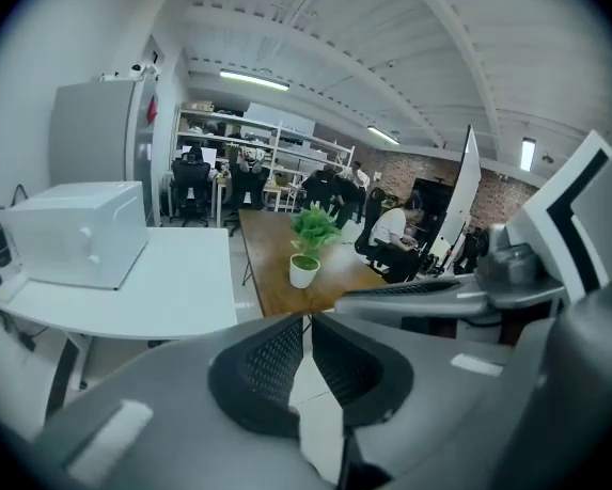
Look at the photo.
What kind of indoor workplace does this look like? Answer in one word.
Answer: Office
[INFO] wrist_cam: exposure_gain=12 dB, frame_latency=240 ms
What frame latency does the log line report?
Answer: The log line reports a frame latency of 240 ms.
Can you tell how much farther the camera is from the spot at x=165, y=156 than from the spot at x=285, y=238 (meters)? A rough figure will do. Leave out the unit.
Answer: 1.0
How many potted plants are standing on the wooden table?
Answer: There is one potted plant on the wooden table.
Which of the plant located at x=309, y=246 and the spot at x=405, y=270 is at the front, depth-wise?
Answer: plant located at x=309, y=246
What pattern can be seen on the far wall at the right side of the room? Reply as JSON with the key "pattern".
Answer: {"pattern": "brick"}
